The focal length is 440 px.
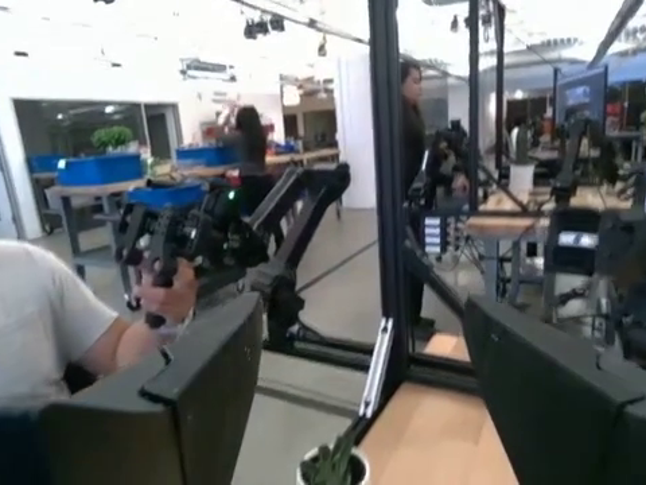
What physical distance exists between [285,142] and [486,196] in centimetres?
355.5

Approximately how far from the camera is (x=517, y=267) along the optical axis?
259.4 cm

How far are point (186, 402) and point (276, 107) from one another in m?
5.612

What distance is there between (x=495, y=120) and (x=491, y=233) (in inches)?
40.51

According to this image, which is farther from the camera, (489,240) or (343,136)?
(343,136)

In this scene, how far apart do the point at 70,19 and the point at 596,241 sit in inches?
232.35

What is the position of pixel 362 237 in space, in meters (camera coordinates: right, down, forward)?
(0.450, -0.055, 4.918)

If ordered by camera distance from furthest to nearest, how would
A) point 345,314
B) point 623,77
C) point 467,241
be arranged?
point 623,77, point 345,314, point 467,241

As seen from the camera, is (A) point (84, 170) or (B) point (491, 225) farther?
(A) point (84, 170)

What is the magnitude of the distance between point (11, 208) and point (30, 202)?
192mm

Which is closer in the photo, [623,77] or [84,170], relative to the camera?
[84,170]

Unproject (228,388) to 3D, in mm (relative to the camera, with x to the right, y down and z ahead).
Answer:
(-17, 26, 79)

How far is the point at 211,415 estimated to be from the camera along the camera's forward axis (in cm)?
7.3

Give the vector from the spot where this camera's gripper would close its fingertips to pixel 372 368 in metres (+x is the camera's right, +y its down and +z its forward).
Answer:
(0.065, 0.176, 0.565)

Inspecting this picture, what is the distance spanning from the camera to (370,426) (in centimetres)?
62.1

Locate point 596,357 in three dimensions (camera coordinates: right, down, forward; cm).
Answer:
(4.7, 2.0, 7.3)

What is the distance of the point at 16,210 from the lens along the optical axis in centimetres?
488.3

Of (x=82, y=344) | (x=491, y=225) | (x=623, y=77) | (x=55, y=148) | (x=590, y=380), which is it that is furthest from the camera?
(x=55, y=148)

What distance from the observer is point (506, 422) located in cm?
8.7

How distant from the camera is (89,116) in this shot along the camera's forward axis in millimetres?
4991

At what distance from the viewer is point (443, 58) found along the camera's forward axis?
4544 mm

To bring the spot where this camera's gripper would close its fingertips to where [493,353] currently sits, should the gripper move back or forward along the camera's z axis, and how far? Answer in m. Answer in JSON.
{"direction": "back", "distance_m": 0.018}

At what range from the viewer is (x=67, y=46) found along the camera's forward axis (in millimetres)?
4823

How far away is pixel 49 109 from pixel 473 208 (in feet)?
16.109

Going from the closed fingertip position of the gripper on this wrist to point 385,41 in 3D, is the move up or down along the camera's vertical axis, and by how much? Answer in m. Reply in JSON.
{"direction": "up", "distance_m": 0.301}

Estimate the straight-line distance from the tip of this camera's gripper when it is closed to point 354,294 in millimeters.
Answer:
3266

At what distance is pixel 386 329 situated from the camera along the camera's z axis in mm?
701
